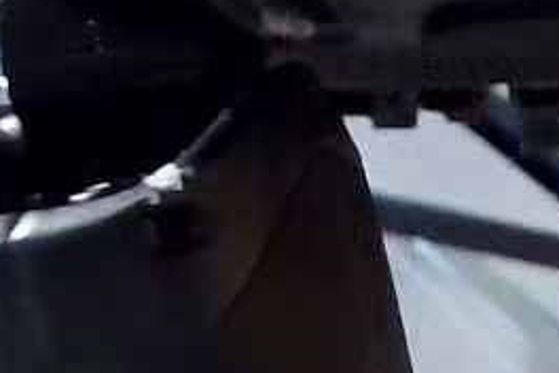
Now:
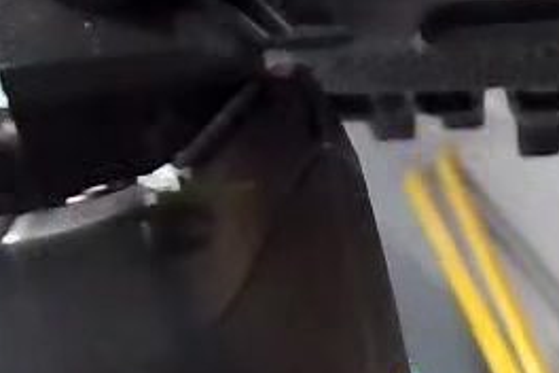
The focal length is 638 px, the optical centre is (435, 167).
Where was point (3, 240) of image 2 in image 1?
on the gripper
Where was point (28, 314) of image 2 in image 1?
on the gripper
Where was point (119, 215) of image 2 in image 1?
on the gripper
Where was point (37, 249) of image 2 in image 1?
on the gripper
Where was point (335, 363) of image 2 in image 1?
on the gripper
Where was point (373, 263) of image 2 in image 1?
on the gripper
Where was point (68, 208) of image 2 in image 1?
on the gripper
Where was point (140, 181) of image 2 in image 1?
on the gripper
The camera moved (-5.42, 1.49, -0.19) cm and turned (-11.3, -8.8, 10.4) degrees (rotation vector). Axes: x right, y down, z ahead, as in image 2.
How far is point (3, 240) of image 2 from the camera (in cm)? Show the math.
Match in image 1: it moves with the camera, so can't triangulate
Depth ≈ 4.6 cm
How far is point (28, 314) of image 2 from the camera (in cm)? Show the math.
Match in image 1: it moves with the camera, so can't triangulate
Depth ≈ 4.7 cm
